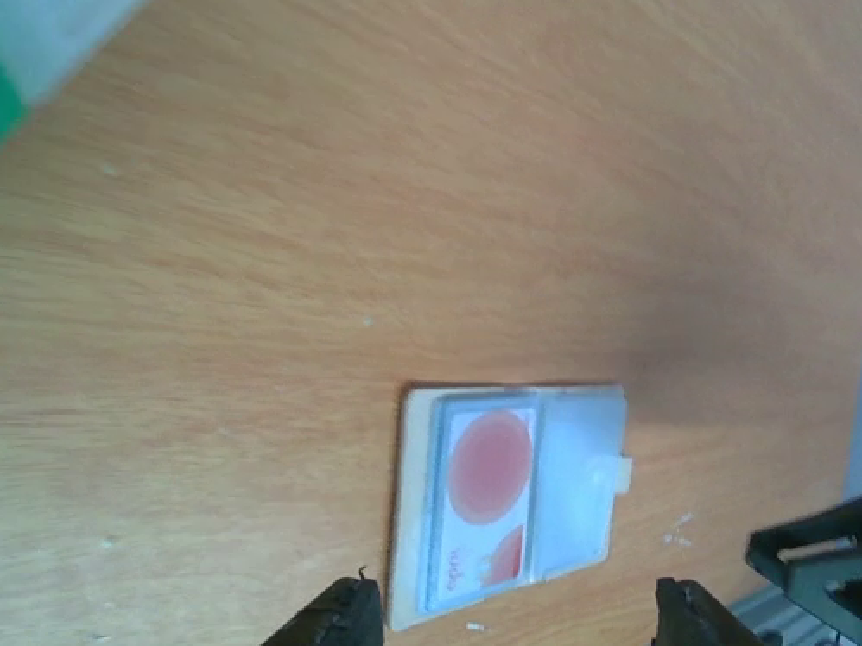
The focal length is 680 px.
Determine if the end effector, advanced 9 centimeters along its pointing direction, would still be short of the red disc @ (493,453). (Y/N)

Y

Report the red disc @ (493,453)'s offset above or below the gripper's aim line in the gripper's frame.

down 9.6 centimeters

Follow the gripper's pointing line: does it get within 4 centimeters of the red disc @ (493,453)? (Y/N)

N

